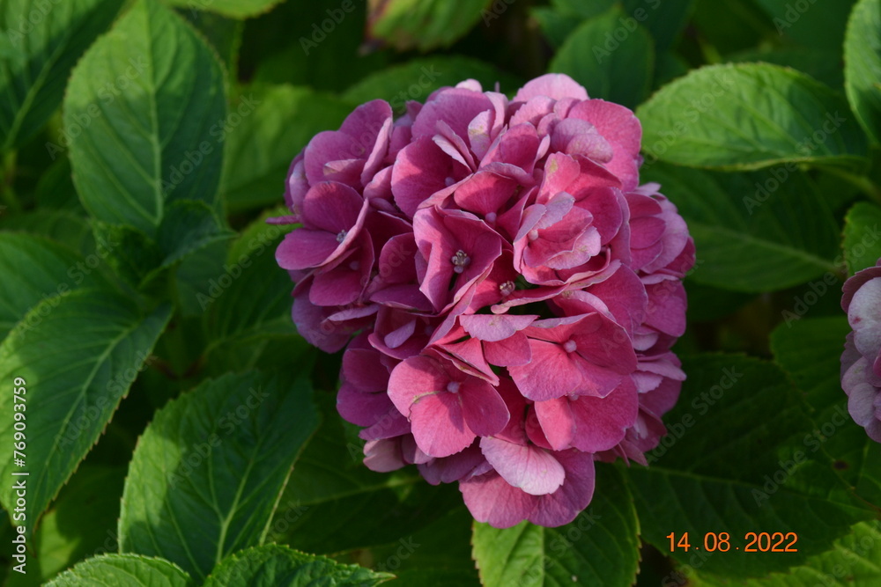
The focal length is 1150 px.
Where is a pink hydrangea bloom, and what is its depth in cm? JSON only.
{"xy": [494, 289], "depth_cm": 39.5}
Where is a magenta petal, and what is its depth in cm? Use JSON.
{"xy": [523, 465], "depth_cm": 40.4}
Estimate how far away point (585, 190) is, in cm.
41.1
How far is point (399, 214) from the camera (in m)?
0.409
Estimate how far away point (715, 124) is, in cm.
50.4
